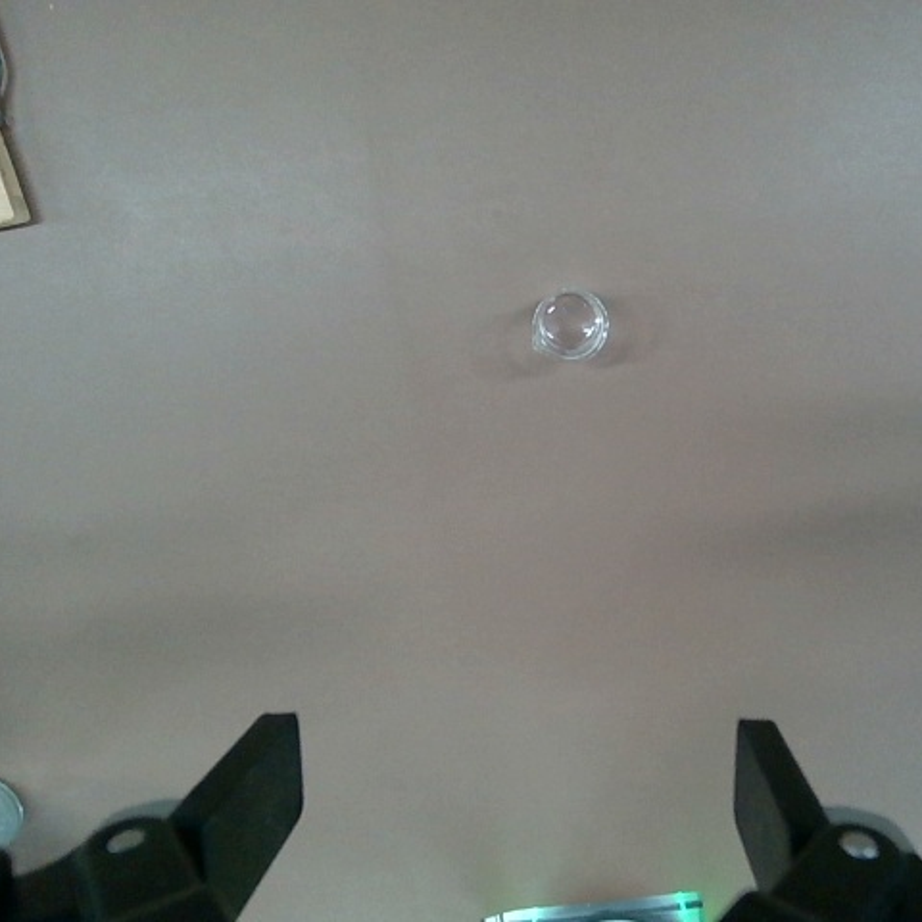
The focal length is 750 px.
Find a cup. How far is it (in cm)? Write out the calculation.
Location: (575, 327)
Edge pixels: (533, 325), (609, 325)
Apparent size = 609 - 533 = 76 px
Physical size: about 5.5 cm
Depth = focal length * physical size / apparent size = 750 * 5.5 / 76 = 54.3 cm
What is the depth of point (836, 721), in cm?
61.5
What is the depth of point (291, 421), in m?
0.55
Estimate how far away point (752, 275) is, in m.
0.53
